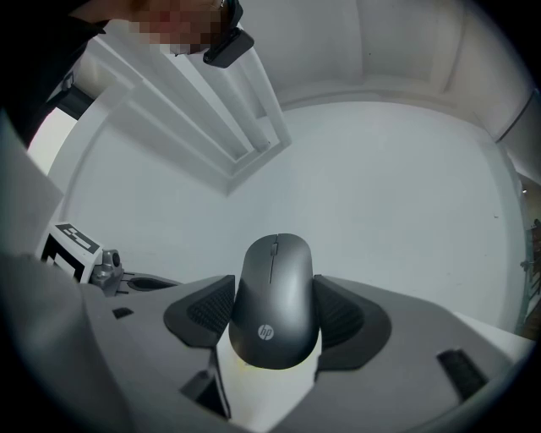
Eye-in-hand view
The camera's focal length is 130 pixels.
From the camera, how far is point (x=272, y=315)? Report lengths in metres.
approx. 0.065 m
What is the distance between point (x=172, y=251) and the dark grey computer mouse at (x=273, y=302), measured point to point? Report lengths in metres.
approx. 0.845 m
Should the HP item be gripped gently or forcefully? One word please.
Gently
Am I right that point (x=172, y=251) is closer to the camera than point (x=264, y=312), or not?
no
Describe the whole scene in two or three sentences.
A fisheye view looks past grey gripper jaws with a dark mouse between their black pads. Behind it is a smooth, pale surface with a white slatted structure at the upper left. A black-and-white marker block sits at the left, and a blurred-out patch with something dark beside it is at the top.
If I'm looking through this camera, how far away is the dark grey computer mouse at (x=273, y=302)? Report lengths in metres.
approx. 0.071 m
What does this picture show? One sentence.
A wrist or gripper camera view of two grey jaws with black pads around a dark computer mouse, above a pale surface.
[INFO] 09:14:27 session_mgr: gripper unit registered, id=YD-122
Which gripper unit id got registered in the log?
The registered gripper unit id is YD-122.
